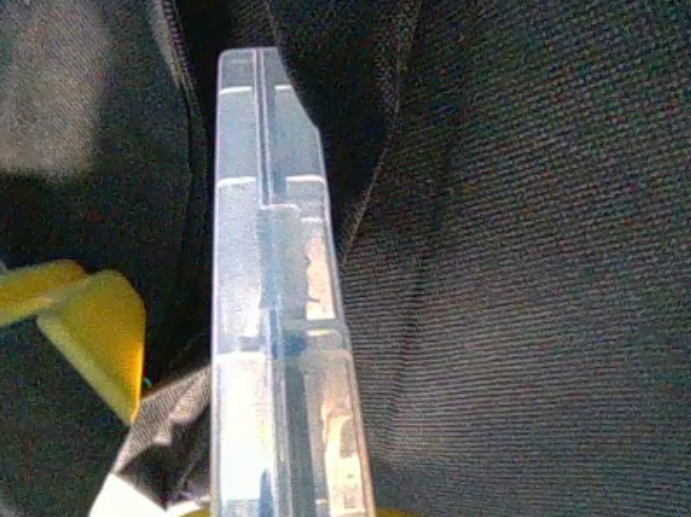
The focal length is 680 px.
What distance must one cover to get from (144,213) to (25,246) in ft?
0.19

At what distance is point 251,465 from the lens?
0.07 m

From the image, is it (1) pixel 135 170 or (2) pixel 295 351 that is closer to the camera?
(2) pixel 295 351

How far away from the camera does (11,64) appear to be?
17.8 centimetres

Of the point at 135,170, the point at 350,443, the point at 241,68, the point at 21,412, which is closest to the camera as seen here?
the point at 350,443

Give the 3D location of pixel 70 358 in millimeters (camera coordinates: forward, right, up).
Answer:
(149, -63, -23)

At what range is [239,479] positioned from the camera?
2.61 inches

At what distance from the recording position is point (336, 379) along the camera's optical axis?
7.3 centimetres

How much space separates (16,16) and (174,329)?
0.09m

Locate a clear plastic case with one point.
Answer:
[277,393]

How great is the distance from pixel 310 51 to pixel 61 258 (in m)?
0.12

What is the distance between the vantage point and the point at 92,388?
6.01 inches

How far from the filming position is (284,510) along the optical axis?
0.211ft

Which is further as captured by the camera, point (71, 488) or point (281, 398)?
point (71, 488)

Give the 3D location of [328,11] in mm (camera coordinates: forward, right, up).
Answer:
(113, -3, 40)

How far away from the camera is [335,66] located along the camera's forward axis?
11.6cm

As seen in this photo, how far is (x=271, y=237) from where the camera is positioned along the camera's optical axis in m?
0.09

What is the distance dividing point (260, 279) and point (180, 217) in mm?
94
